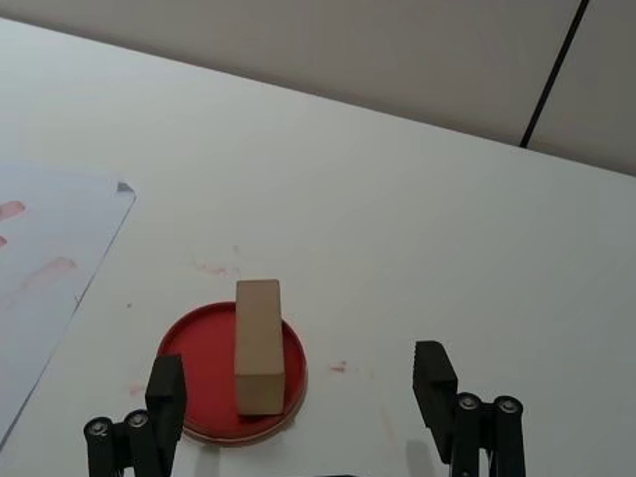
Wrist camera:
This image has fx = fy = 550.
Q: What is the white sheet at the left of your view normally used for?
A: Writing, drawing or printing on
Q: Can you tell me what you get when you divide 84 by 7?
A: Dividing 84 by 7 gives 12.
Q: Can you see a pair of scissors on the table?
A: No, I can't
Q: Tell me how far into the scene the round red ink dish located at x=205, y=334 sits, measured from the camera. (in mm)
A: 258 mm
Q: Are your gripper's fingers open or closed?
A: Open
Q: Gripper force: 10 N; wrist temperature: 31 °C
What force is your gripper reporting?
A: 10 N
